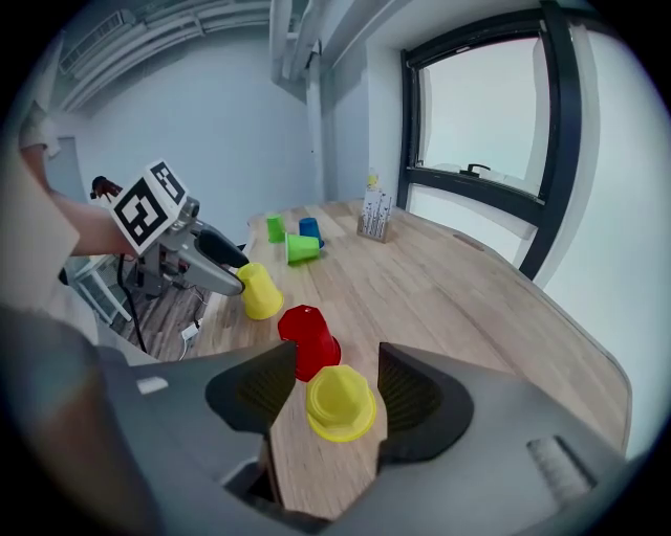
pixel x=449, y=216 camera distance - 81.1 cm
estimated depth of pixel x=273, y=303 - 25.1 cm
pixel x=461, y=166 depth - 65.4 cm
pixel x=311, y=347 distance from viewpoint - 13.7 cm
closest to lens, pixel x=253, y=328 or pixel x=306, y=178 - pixel x=253, y=328
sensor-to-pixel x=215, y=290 distance - 17.3 cm
Euclidean pixel x=253, y=328–pixel x=273, y=303 - 5.3 cm
